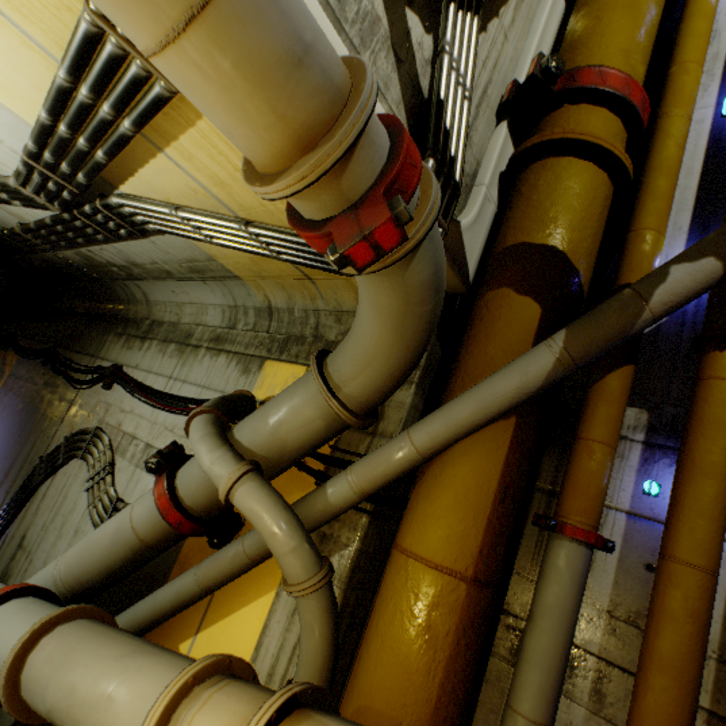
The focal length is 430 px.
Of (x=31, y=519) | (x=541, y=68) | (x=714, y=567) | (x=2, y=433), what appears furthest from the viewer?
(x=2, y=433)

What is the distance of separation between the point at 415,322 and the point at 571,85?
93.0 inches

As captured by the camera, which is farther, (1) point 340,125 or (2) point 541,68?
(2) point 541,68

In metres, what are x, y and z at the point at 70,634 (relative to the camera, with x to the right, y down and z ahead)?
(-1.75, 1.64, 2.62)

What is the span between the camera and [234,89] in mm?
1414

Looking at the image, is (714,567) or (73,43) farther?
(73,43)

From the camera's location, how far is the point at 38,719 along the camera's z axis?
2.61 metres

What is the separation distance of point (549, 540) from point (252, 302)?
3812 millimetres

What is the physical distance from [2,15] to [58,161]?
1165 mm

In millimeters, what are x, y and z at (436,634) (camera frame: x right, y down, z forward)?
(403, 1486, 2287)

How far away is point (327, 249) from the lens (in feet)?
5.87

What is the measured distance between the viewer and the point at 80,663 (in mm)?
2355

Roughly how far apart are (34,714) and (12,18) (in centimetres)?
386

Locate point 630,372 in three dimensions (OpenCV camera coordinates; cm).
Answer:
(165, 6, 259)

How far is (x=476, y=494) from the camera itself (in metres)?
2.49

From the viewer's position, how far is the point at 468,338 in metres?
3.00

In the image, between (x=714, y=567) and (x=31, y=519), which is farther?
(x=31, y=519)

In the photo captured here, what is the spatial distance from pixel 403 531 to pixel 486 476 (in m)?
0.64

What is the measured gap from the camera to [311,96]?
149 centimetres

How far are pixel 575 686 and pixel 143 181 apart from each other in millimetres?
4478

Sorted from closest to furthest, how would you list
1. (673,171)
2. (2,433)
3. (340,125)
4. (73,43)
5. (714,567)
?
1. (340,125)
2. (714,567)
3. (73,43)
4. (673,171)
5. (2,433)

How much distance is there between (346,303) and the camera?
3967 mm

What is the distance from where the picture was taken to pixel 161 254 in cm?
493
